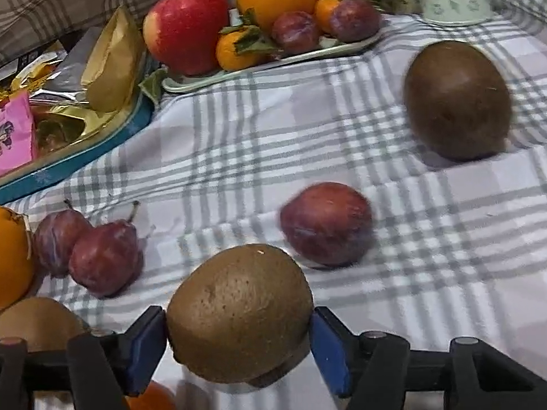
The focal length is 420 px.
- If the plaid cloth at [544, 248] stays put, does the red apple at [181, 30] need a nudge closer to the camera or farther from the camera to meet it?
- closer
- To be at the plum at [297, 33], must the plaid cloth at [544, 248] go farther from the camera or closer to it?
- farther
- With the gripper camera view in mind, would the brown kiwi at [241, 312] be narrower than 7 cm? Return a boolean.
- true
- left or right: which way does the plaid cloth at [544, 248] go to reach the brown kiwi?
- left
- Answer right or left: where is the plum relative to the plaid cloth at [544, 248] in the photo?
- left
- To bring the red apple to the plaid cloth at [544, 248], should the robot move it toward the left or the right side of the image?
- right
